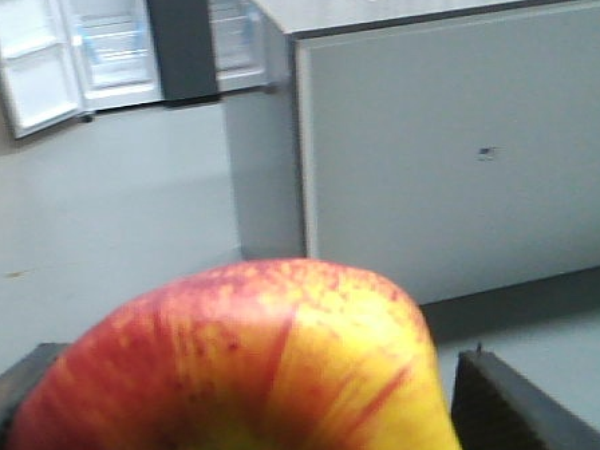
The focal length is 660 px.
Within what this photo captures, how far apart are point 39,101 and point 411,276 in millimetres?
1945

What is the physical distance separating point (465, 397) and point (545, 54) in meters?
1.661

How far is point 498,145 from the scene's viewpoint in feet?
5.625

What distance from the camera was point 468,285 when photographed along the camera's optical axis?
1952mm

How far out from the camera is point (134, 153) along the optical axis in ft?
9.343

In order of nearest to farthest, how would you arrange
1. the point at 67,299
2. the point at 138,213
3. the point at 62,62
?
the point at 67,299, the point at 138,213, the point at 62,62

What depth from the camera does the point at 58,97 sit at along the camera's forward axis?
9.829 feet

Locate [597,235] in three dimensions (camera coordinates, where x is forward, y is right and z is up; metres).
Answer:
(1.988, 0.868, -0.030)

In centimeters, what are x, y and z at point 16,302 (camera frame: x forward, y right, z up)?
(199.6, -86.8, -23.7)

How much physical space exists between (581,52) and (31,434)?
1765mm

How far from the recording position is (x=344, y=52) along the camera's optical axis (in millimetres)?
1324

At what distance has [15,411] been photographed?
92mm

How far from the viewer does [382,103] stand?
1.521 m

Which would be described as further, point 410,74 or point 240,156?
point 240,156

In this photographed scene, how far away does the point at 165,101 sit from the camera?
10.873ft

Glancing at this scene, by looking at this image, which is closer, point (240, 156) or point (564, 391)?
point (564, 391)

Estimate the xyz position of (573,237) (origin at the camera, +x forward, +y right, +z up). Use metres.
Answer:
(1.966, 0.791, -0.037)

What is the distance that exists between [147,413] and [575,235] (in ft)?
6.710

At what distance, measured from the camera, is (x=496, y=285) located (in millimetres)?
1983

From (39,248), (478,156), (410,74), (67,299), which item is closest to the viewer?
(410,74)

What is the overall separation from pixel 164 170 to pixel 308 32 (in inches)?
67.07

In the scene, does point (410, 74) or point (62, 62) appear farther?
point (62, 62)

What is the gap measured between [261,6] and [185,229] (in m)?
1.192
